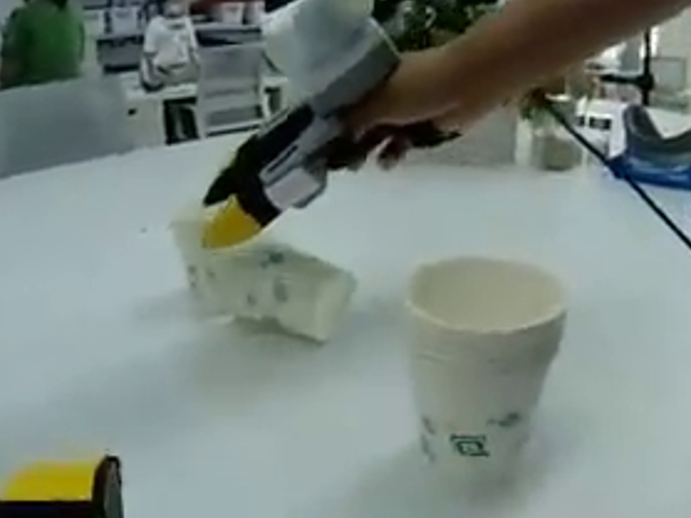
In this picture, how far from the camera is the tipped cup seen at [276, 291]?
a: 16.5 cm
b: 7.7 cm
c: 35.4 cm
Answer: c: 35.4 cm
In this picture, how far from the camera is the white bench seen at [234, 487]?
a: 23.1 cm
b: 14.7 cm
Answer: a: 23.1 cm
In this picture, how far from the camera is the upright cup seen at [484, 358]?
a: 10.5 cm
b: 19.8 cm
Answer: b: 19.8 cm
Measure the width of the upright cup seen at [484, 358] from the image.
a: 1.9 cm
b: 1.1 cm
c: 3.3 cm
d: 5.7 cm
Answer: d: 5.7 cm
